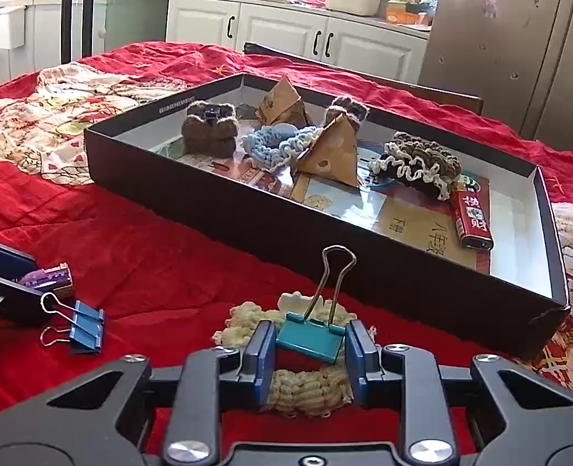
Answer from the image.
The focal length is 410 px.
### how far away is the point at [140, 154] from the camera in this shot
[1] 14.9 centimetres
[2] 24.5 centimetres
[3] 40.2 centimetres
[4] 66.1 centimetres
[2]

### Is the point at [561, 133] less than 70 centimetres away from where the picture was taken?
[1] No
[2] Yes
[1]

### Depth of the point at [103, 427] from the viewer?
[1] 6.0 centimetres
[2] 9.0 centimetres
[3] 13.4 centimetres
[1]

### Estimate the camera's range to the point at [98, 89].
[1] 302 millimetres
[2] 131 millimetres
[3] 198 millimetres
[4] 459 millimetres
[4]

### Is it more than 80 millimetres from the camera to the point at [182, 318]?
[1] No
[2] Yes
[2]

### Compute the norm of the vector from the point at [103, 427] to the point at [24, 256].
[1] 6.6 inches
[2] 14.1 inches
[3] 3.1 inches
[1]

